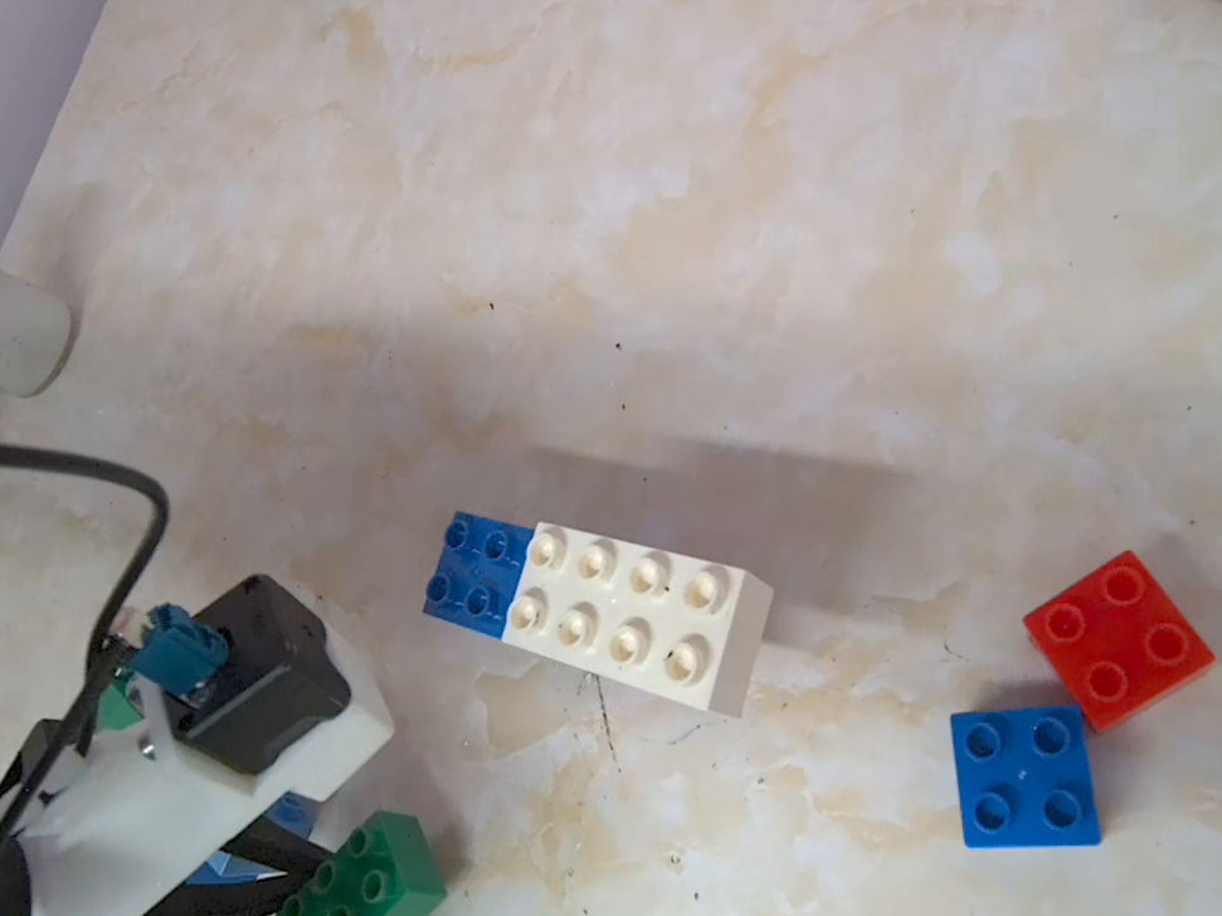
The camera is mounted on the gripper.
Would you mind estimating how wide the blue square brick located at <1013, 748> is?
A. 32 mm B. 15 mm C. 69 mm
A. 32 mm
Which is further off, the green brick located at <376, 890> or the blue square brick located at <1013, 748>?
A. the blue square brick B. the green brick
B. the green brick
